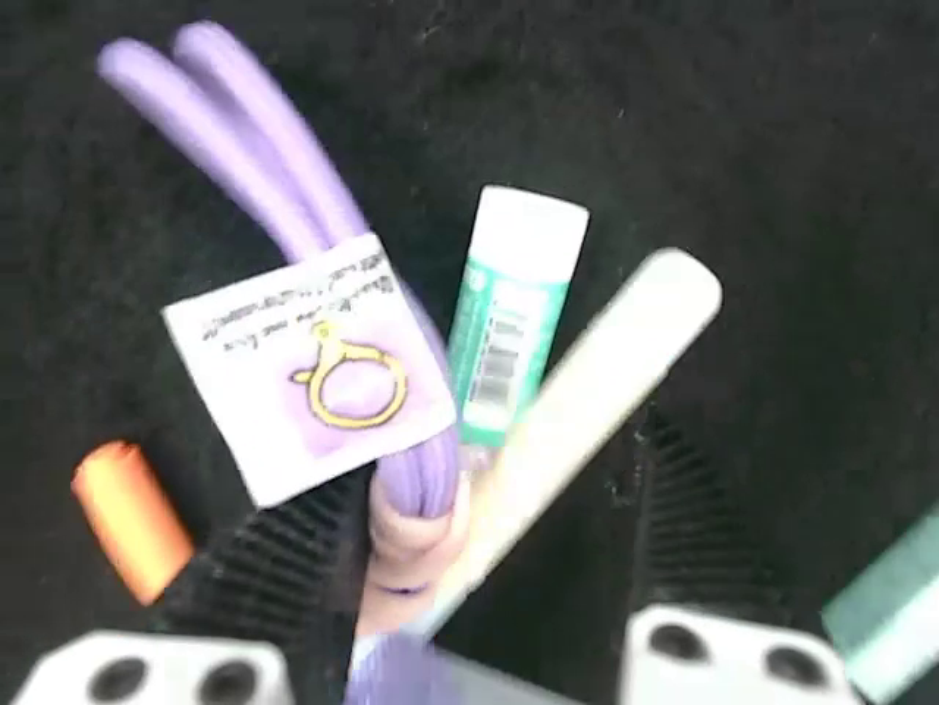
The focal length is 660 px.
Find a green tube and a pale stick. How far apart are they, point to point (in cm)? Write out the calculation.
Green tube: pixel (506, 316), depth ≈ 12.8 cm
Pale stick: pixel (616, 353), depth ≈ 13.7 cm
Difference in the image plane ≈ 2.4 cm
Depth difference = 13.7 − 12.8 = 0.9 cm
Straight-line distance = √(difference in the image plane² + depth difference²) = √(2.4² + 0.9²) = 2.6 cm
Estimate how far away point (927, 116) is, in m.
0.14
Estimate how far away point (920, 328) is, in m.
0.15
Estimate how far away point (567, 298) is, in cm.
14.2
